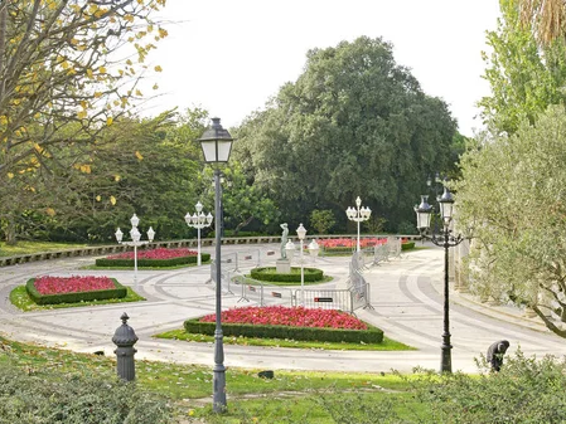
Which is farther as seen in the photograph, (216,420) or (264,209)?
(264,209)

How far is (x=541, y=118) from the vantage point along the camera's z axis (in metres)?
13.4

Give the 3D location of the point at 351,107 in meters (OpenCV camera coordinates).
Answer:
(5.12, -7.88, 49.30)

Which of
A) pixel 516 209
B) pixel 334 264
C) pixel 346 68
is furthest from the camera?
pixel 346 68

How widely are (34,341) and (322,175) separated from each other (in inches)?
1378

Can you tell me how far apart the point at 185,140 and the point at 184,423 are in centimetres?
4762

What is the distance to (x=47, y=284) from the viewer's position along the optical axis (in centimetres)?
2547

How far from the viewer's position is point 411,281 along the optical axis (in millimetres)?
30207

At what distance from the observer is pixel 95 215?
13.4 m

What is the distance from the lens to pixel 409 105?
165ft

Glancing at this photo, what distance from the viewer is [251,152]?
2083 inches

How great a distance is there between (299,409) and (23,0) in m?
9.04

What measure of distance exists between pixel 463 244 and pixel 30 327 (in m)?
16.1

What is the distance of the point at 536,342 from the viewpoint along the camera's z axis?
18.2m

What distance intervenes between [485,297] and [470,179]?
3.58m

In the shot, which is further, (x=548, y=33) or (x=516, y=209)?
(x=516, y=209)

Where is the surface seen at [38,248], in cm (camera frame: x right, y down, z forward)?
(-1623, 243, 4281)

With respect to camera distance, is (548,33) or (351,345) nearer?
(548,33)

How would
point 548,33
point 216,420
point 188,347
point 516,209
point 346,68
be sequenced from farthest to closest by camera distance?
point 346,68 > point 188,347 > point 516,209 > point 548,33 > point 216,420

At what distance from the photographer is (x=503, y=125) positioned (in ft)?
109

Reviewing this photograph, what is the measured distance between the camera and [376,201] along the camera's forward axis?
5338 centimetres

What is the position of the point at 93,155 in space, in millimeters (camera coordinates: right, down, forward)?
(-3655, -1097, 12497)

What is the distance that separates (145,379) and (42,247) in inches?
1420
